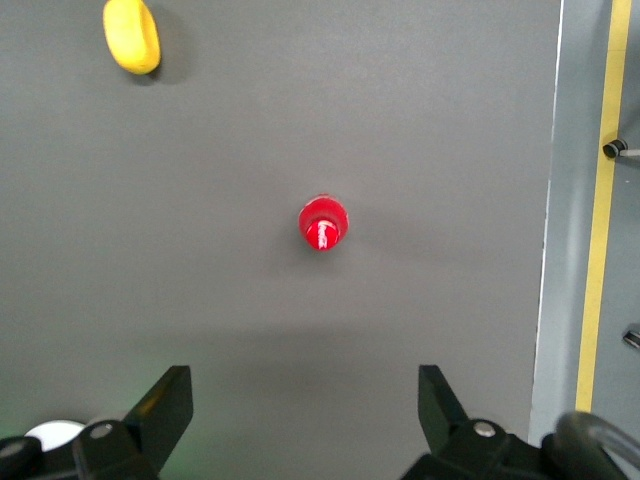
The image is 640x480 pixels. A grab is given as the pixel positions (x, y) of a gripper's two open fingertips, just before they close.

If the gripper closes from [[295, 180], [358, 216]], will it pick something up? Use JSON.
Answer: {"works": false, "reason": "misses"}

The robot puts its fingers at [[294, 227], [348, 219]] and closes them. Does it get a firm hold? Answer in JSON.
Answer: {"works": true}

